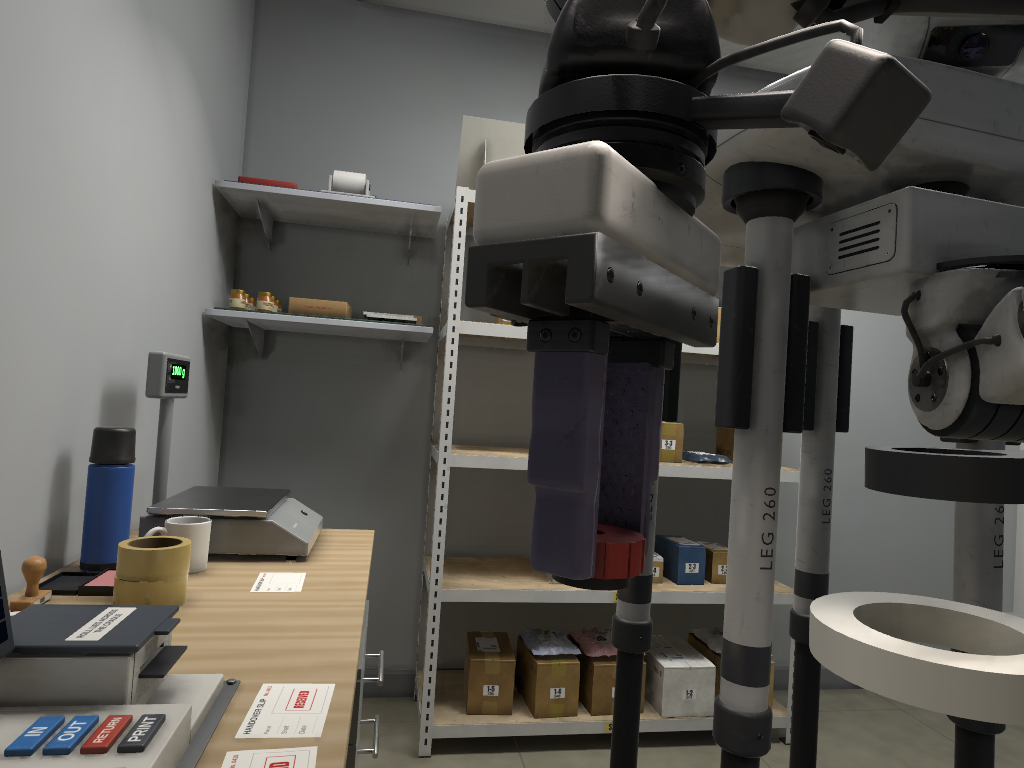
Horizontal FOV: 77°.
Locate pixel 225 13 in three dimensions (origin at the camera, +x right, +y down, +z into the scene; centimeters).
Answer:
(-89.5, -115.7, 202.4)

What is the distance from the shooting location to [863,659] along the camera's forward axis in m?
0.19

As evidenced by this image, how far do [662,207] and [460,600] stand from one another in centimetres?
199.0

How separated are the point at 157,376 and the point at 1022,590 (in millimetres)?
3241

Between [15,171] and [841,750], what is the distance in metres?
2.77

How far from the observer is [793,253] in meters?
0.74

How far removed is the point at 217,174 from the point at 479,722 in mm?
1931

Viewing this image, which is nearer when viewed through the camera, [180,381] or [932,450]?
[932,450]

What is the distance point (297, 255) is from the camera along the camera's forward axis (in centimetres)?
239.1

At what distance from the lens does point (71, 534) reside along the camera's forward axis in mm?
1259

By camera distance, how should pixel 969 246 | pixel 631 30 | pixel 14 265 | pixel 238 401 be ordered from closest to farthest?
pixel 631 30 < pixel 969 246 < pixel 14 265 < pixel 238 401

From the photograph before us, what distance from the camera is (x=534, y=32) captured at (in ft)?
8.44

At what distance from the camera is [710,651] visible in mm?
2349

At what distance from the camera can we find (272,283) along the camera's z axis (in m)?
2.37

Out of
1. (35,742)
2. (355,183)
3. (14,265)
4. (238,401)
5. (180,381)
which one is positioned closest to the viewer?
(35,742)

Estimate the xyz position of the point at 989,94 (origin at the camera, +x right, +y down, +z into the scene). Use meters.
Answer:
(0.455, -0.276, 0.618)

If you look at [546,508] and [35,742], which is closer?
[546,508]

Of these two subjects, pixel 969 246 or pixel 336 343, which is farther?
pixel 336 343

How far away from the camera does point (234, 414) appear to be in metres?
2.34

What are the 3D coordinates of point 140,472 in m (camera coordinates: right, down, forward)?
(-0.911, 0.217, 1.590)

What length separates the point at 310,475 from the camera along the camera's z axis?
238.5cm

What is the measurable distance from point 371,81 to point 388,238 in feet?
1.96

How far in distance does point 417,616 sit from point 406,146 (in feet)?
5.85
